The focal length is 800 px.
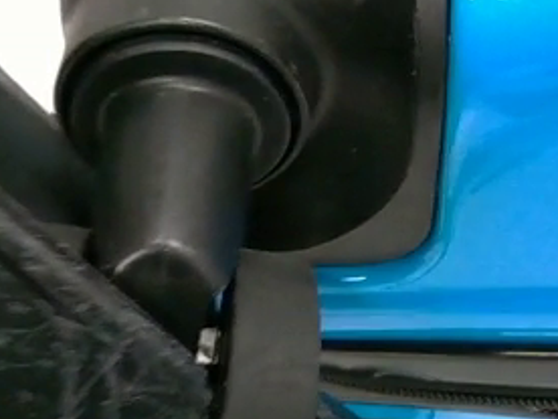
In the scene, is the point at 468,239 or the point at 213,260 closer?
the point at 213,260

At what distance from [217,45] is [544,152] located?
0.064m

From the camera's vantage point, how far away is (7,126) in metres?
0.148

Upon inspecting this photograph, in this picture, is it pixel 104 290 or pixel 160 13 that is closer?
pixel 104 290

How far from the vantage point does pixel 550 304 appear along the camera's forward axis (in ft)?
0.597

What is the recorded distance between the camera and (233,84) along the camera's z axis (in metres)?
0.128

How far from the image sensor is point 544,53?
0.139 meters

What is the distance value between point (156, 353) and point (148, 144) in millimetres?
36

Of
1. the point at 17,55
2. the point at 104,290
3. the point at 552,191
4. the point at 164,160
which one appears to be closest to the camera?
the point at 104,290

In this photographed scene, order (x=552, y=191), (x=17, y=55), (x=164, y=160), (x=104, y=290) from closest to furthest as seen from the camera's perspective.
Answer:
(x=104, y=290), (x=164, y=160), (x=552, y=191), (x=17, y=55)

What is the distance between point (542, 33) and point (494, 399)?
0.297 ft

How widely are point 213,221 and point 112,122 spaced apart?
2.6 centimetres

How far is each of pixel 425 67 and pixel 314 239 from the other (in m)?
0.040

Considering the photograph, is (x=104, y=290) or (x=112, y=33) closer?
(x=104, y=290)

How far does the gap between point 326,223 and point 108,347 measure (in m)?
0.072

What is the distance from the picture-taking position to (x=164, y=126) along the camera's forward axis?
0.402 feet

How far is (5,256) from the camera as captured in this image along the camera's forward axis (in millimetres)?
90

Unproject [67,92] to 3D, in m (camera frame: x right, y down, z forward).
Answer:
(-0.034, -0.019, 0.130)

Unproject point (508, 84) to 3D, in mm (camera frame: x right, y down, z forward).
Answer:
(37, -20, 143)

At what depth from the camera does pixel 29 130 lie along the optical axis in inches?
5.87

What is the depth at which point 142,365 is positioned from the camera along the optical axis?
97mm

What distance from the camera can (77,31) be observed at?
12.9cm

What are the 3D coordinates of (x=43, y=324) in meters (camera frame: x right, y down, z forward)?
(-0.028, 0.014, 0.092)
